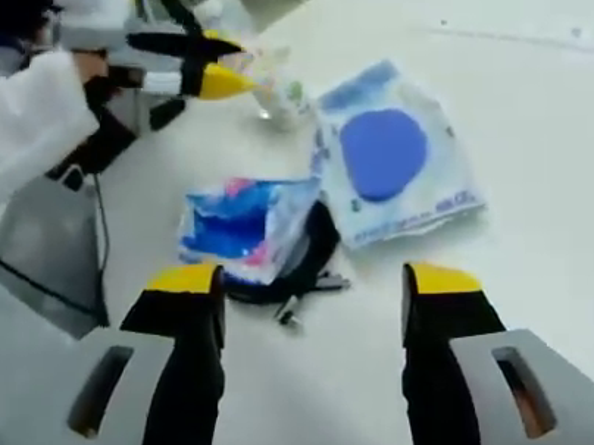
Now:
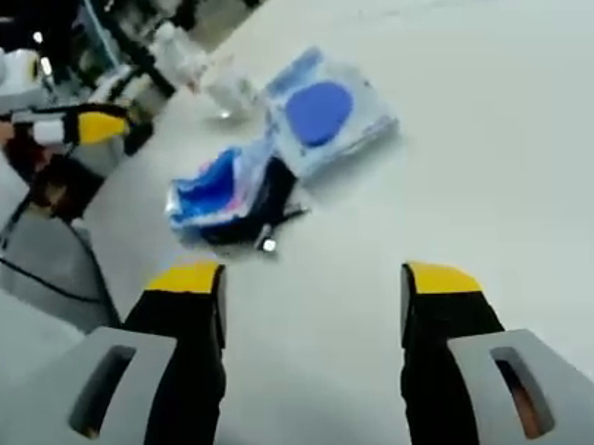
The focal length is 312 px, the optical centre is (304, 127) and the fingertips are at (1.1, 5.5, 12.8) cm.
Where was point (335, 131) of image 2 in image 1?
[403, 186]
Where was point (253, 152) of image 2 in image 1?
[293, 198]
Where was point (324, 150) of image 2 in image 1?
[385, 211]
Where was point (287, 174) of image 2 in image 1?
[331, 230]
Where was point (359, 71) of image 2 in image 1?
[440, 108]
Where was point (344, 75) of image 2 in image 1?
[421, 108]
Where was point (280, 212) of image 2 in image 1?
[314, 280]
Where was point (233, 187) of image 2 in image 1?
[262, 238]
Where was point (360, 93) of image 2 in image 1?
[440, 141]
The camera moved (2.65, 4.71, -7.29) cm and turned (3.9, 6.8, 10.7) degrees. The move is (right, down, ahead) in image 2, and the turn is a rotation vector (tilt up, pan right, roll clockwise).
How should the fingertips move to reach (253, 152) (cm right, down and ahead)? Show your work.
In image 1: (293, 198)
Lens distortion: small
With the camera's turn undone = (293, 198) rotated by (-3.9, -6.8, -10.7) degrees = (271, 226)
Parallax in y = 226 - 152 = 74 px
Pixels from centre = 226 - 127 = 99 px
Depth = (focal length · move down - pixels from centre · move ahead) / parallax = (312 · 4.71 - 99 · (-7.29)) / 74 = (1469.52 - (-721.71)) / 74 = 2191.23 / 74 = 29.6 cm
Right of the camera = (x - centre x) · depth / focal length = (253 - 304) · 29.6 / 312 = -4.8 cm
Down from the camera = (y - centre y) · depth / focal length = (152 - 127) · 29.6 / 312 = 2.4 cm
Offset = (right, down, depth) - fingertips = (-4.8, 2.4, 29.6) - (1.1, 5.5, 12.8) = (-5.9, -3.1, 16.8) cm
Is that point where the fingertips would close? no
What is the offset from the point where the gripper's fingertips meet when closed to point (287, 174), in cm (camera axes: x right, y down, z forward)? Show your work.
In image 1: (331, 230)
Lens distortion: small
With the camera's turn undone = (331, 230) rotated by (-3.9, -6.8, -10.7) degrees = (315, 250)
Parallax in y = 250 - 174 = 76 px
Pixels from centre = 250 - 127 = 123 px
Depth = (focal length · move down - pixels from centre · move ahead) / parallax = (312 · 4.71 - 123 · (-7.29)) / 76 = (1469.52 - (-896.67)) / 76 = 2366.19 / 76 = 31.1 cm
Right of the camera = (x - centre x) · depth / focal length = (287 - 304) · 31.1 / 312 = -1.7 cm
Down from the camera = (y - centre y) · depth / focal length = (174 - 127) · 31.1 / 312 = 4.7 cm
Offset = (right, down, depth) - fingertips = (-1.7, 4.7, 31.1) - (1.1, 5.5, 12.8) = (-2.8, -0.8, 18.3) cm
Is that point where the fingertips would close? no
